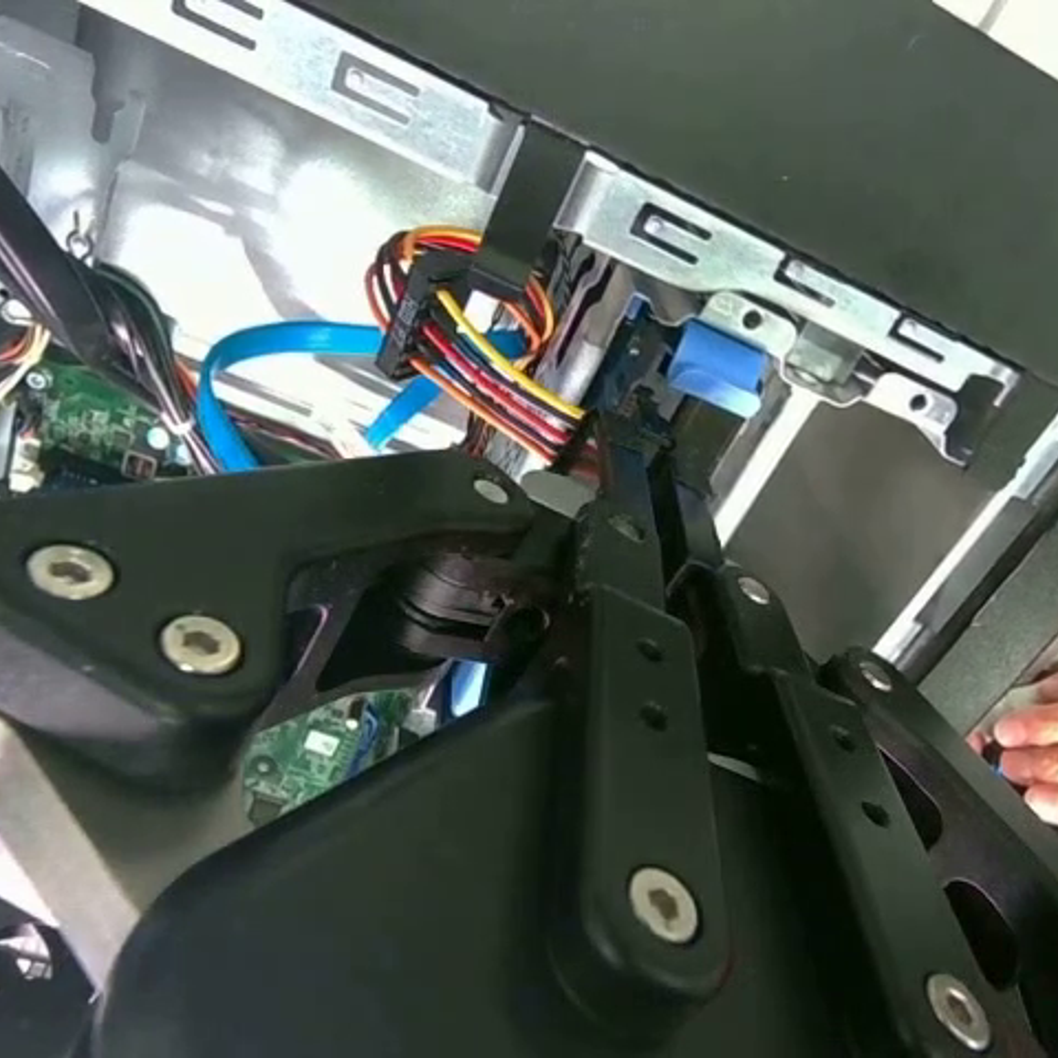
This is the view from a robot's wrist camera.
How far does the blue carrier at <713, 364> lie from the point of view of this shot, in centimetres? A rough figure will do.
roughly 15 centimetres

